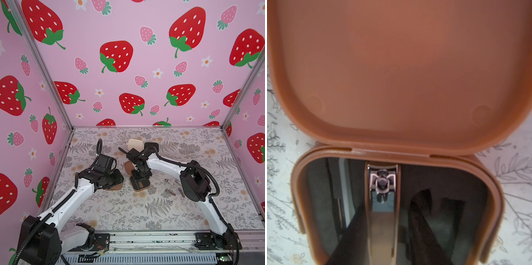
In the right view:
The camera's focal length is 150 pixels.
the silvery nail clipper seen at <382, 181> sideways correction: Left by 0.1 inches
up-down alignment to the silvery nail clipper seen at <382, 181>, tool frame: Up by 1.2 inches
